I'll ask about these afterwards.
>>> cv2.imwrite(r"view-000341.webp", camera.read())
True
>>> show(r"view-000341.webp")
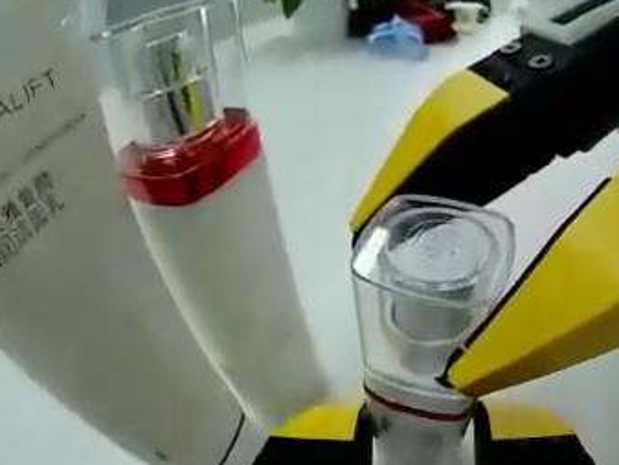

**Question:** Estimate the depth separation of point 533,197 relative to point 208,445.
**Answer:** 0.153 m.

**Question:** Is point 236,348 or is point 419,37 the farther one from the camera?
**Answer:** Point 419,37.

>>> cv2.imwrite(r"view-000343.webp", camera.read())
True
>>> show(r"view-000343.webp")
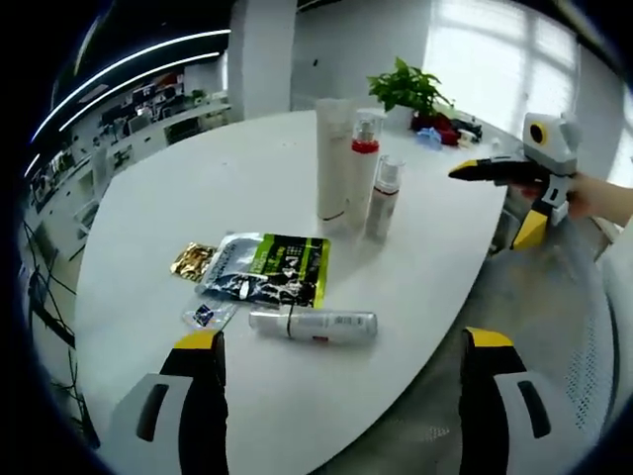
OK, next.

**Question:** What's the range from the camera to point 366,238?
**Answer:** 0.308 m.

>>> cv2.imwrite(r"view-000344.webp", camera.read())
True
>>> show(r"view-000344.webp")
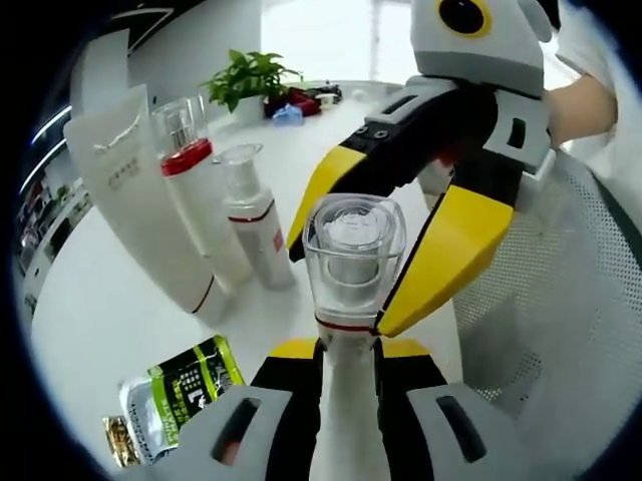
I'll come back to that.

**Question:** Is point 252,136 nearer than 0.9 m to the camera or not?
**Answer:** Yes.

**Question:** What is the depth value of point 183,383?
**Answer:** 0.107 m.

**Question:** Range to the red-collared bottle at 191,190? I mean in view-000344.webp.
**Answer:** 0.109 m.

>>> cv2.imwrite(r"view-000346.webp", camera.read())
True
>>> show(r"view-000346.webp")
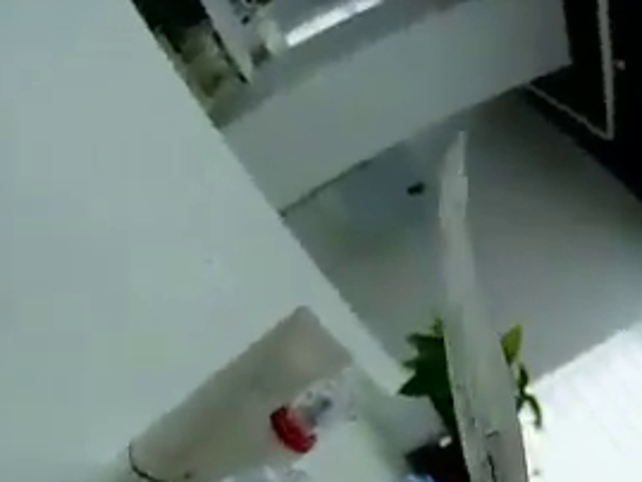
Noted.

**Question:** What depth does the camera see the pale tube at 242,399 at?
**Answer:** 0.281 m.

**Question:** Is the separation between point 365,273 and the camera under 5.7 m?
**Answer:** Yes.

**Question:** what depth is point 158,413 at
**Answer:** 0.401 m.

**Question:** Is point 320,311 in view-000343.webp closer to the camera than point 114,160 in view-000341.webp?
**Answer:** No.

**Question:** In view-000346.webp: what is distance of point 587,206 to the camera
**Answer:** 2.848 m.

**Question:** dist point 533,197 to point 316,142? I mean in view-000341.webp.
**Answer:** 0.218 m.

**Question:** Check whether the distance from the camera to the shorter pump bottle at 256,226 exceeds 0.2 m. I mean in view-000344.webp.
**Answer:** No.

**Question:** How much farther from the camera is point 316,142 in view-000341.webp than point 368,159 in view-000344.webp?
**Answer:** 0.313 m.

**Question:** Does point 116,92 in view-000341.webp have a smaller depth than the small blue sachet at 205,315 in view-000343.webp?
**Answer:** Yes.

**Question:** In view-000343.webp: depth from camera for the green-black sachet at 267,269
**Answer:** 0.249 m.

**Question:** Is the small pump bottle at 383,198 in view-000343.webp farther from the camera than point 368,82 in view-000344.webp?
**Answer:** No.

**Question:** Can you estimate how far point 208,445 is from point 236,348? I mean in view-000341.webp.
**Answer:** 0.037 m.

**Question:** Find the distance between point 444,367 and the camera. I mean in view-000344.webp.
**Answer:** 0.131 m.

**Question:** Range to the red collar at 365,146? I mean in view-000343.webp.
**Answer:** 0.243 m.

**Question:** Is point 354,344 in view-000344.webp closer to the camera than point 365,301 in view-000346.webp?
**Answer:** Yes.

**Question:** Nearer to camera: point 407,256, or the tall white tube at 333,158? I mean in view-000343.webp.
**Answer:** The tall white tube at 333,158.

